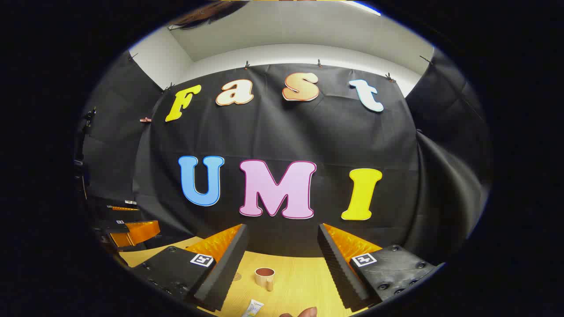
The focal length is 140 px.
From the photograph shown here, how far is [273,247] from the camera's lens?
0.615 meters

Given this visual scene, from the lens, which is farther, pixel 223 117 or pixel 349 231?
pixel 223 117

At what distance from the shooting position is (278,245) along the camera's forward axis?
61.0cm

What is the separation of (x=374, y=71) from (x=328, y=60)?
1.104ft

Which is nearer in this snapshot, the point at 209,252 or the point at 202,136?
the point at 209,252

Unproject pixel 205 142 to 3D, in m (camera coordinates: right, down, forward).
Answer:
(-0.412, -0.116, 0.666)

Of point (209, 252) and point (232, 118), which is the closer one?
point (209, 252)

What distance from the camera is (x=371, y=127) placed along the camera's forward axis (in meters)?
0.594

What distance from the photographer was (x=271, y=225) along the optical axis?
24.18 inches

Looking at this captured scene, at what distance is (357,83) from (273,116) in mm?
539

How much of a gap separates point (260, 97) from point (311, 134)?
344mm

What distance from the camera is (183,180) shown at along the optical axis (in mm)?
649

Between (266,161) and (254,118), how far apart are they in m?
0.250

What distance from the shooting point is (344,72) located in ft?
2.078

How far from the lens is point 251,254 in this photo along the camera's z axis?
635mm

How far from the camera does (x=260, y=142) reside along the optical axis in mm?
645

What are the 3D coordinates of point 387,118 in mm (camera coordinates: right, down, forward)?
(575, -271, 586)
